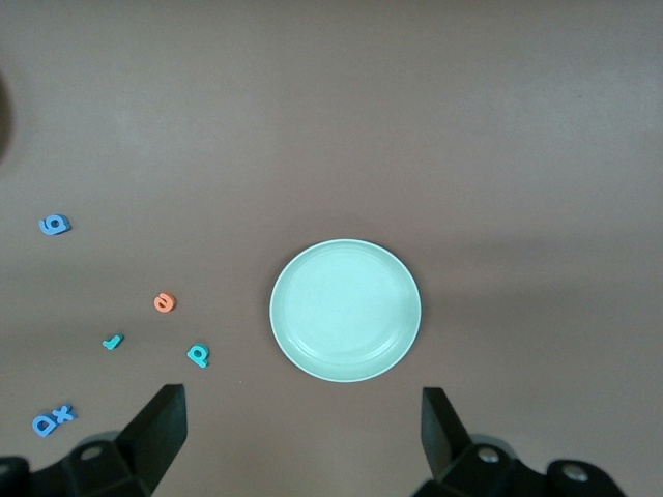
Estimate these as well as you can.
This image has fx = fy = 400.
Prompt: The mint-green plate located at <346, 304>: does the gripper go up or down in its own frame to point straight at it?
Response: Down

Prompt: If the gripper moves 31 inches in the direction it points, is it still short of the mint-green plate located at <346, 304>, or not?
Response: No

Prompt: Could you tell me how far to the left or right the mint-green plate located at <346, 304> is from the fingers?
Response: 3.1 centimeters right

